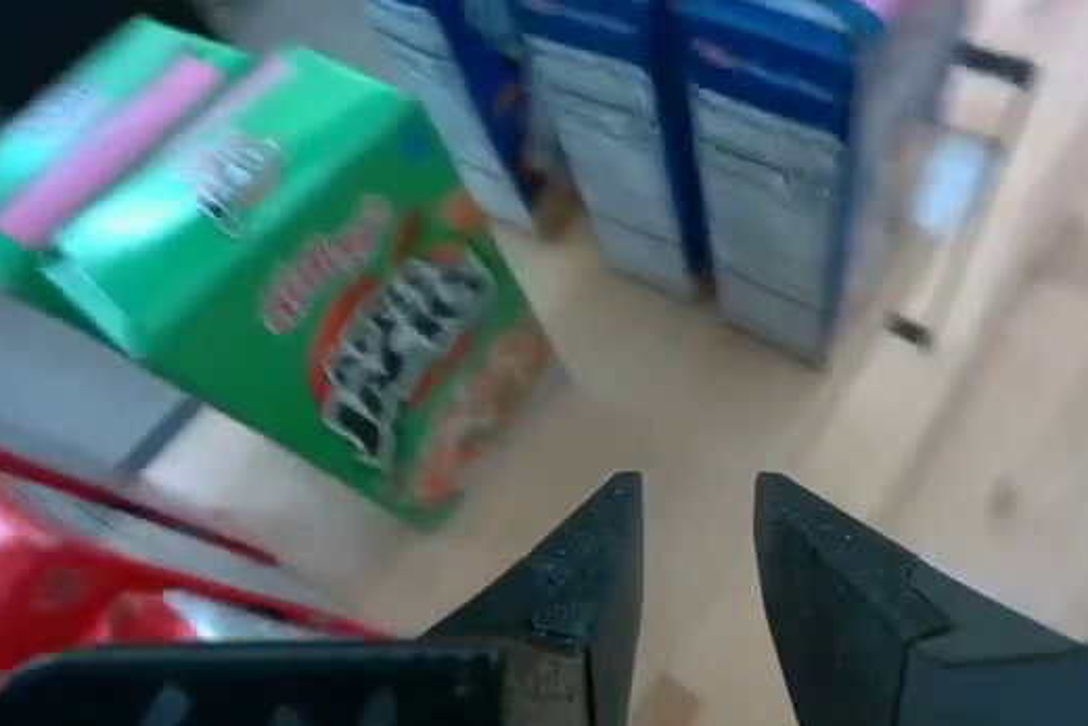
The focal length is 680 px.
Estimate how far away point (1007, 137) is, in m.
0.436
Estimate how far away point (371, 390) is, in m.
0.166
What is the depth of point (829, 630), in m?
0.074
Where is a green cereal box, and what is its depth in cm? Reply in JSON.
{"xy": [285, 268], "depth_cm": 13.3}
